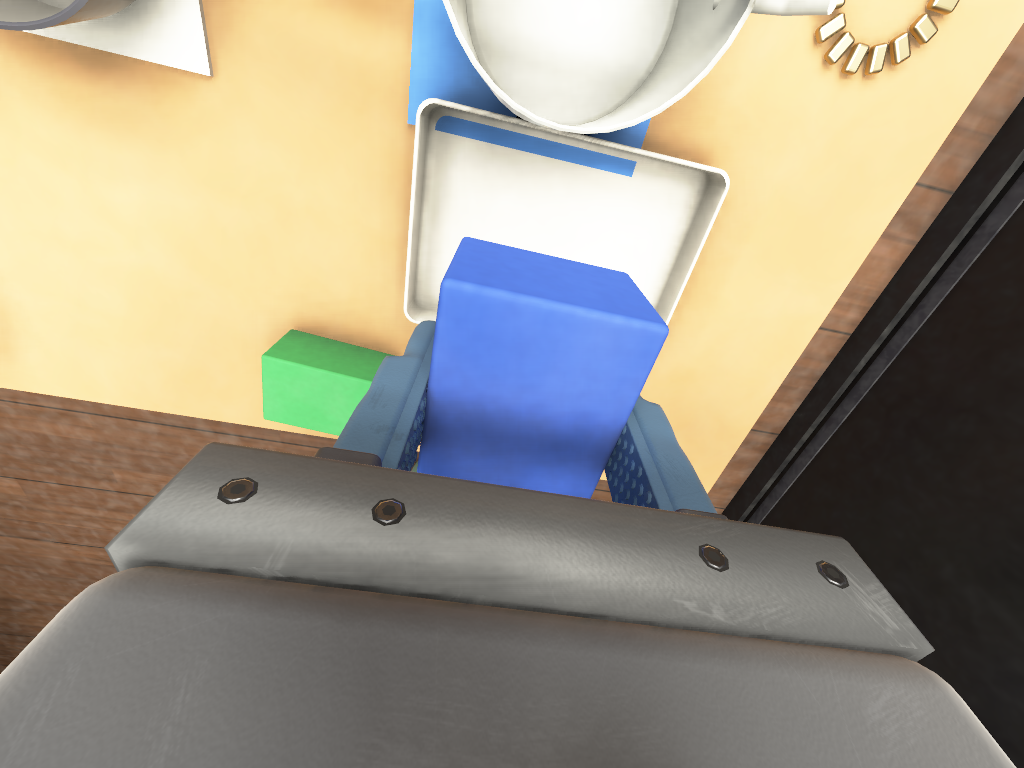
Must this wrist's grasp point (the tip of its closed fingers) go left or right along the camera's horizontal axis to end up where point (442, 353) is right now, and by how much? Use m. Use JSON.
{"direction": "left", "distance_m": 0.021}

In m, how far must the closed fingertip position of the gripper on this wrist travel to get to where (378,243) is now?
0.180

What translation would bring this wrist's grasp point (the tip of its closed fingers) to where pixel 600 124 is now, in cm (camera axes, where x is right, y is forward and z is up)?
(3.8, 3.5, 11.3)

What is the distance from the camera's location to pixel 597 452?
4.66 inches

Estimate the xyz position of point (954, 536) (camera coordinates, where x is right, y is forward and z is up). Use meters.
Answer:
(0.976, 0.885, -0.336)

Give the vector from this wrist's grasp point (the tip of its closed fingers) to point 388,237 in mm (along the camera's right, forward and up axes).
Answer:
(-88, 122, 92)

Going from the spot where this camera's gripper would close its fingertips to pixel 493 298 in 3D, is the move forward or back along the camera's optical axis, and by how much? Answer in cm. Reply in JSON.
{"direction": "back", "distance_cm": 5.9}

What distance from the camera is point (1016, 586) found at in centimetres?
77.8

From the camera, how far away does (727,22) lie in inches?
6.01

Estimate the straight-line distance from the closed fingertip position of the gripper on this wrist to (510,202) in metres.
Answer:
0.154

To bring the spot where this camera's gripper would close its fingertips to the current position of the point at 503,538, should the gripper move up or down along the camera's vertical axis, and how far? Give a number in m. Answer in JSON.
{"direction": "down", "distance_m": 0.031}

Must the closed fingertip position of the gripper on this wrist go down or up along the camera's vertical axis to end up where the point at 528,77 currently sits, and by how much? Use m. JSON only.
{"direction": "up", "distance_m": 0.164}

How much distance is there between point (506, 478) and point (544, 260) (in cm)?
6.8

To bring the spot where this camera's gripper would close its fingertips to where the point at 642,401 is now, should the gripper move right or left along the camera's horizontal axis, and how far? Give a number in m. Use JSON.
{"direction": "right", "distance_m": 0.037}

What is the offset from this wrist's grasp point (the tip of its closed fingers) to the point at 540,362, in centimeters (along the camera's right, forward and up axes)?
(0.4, -5.0, -0.3)

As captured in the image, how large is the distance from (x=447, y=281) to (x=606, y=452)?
0.218 feet

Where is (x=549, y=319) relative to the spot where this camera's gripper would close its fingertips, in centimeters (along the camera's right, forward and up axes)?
(0.6, -5.7, 0.7)

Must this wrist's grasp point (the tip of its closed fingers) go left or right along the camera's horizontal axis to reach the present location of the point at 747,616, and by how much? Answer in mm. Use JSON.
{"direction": "right", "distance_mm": 30}

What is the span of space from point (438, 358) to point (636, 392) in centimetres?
5.3

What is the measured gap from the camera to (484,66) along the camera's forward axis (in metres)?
0.222
